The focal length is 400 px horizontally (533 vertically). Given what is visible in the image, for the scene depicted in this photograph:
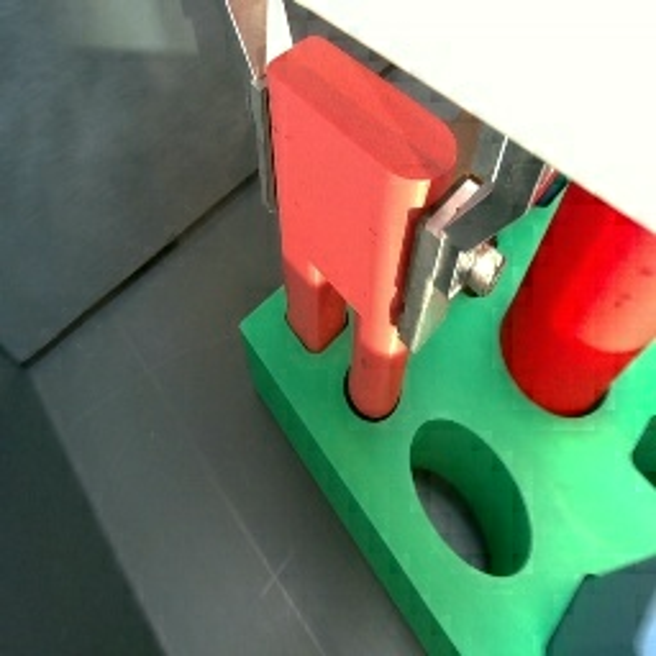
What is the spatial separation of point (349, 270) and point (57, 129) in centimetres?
21.5

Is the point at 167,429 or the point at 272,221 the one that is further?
the point at 272,221

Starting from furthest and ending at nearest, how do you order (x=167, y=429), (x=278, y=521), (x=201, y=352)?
(x=201, y=352), (x=167, y=429), (x=278, y=521)

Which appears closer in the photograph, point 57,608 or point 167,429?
point 57,608

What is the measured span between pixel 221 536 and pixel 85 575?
0.061 meters

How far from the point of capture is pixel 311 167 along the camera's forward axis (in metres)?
0.132

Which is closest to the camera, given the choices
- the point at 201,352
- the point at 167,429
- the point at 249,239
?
the point at 167,429

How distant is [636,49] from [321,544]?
19.0cm

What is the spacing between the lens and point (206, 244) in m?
0.290

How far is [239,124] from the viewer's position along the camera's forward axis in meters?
0.303

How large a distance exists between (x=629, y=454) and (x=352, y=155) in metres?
0.157

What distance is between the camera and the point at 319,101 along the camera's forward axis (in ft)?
0.398

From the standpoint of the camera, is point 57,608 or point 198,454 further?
point 198,454

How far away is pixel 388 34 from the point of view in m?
0.080

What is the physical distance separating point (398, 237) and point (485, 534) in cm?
14.1

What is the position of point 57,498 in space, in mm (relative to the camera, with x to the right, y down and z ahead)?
(-126, 60, 191)

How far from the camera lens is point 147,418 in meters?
0.233

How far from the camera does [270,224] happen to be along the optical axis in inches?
11.75

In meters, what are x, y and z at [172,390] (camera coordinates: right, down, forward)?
(-0.089, 0.027, 0.241)

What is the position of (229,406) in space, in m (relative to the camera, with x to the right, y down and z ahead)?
(-0.054, 0.033, 0.236)

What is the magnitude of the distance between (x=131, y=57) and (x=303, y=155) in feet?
0.651

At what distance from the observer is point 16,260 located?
23.8 centimetres

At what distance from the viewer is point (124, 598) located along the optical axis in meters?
0.185
